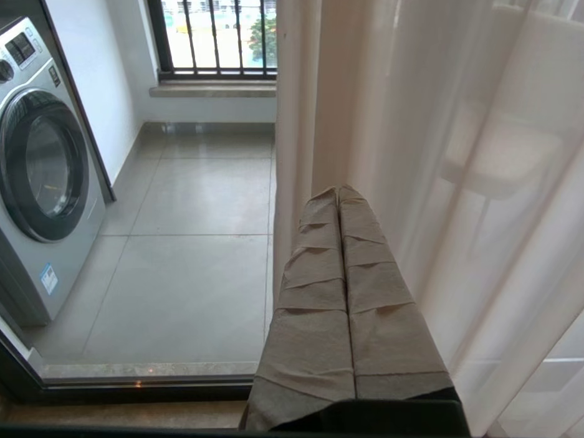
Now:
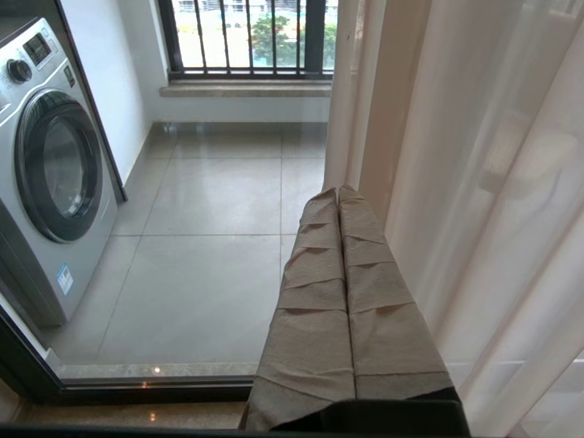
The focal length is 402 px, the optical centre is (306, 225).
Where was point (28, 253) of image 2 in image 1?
[11, 252]
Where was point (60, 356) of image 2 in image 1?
[43, 356]
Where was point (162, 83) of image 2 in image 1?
[152, 83]
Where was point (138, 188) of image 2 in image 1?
[127, 188]
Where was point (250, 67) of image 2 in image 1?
[240, 68]
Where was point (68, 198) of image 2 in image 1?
[54, 197]
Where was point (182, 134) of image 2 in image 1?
[176, 134]
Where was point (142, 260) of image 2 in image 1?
[129, 260]
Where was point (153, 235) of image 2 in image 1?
[141, 235]
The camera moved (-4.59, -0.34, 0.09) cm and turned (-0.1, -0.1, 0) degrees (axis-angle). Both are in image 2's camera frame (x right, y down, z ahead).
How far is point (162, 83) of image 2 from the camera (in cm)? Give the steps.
Match in image 1: (152, 83)
Lens distortion: small
With the camera's turn undone = (152, 83) rotated by (0.1, 0.1, 0) degrees = (153, 82)
Shift in x = 153 - 162 = -9 px, too small to triangulate
Estimated depth ≈ 193.9 cm
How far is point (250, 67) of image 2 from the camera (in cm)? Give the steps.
Match in image 1: (240, 68)
Lens distortion: small
With the camera's turn undone = (240, 68) rotated by (0.1, 0.1, 0) degrees = (241, 67)
Shift in x = 241 - 250 = -9 px, too small to triangulate
Estimated depth ≈ 203.9 cm
